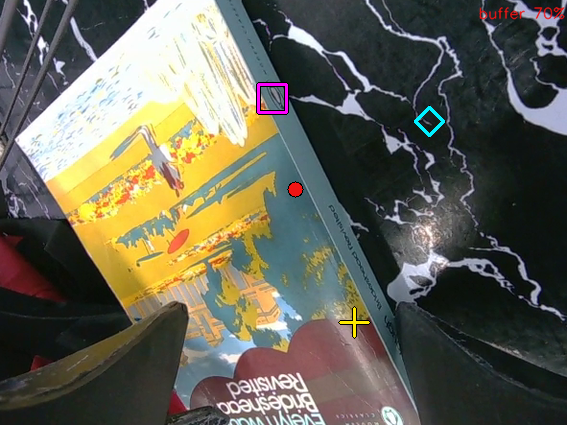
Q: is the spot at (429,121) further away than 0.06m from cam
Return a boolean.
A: True
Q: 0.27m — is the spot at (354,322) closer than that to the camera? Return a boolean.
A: True
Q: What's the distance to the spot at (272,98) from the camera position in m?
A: Approx. 0.140m.
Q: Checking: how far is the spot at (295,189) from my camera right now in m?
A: Approx. 0.138m.
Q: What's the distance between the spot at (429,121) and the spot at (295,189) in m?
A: Approx. 0.051m.
